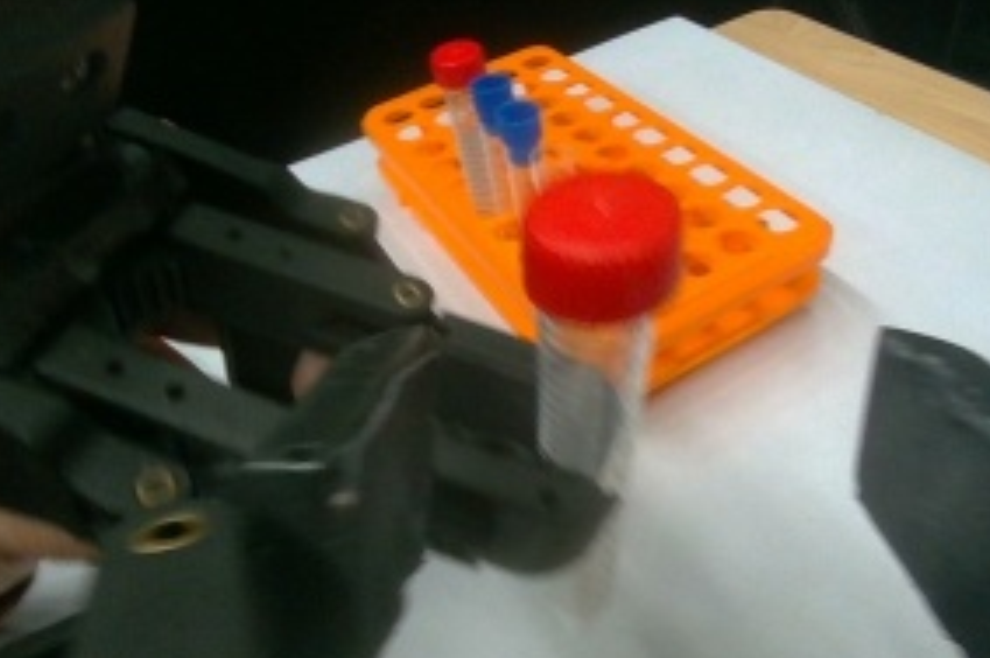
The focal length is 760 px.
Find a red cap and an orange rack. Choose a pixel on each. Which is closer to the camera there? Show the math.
Red cap: at (603, 225), depth ~ 9.4 cm
Orange rack: at (757, 236), depth ~ 30.9 cm
Depths: 9.4 < 30.9
Closer to the camera: red cap
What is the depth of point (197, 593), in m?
0.058
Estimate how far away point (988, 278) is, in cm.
34.3
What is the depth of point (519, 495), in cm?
11.7
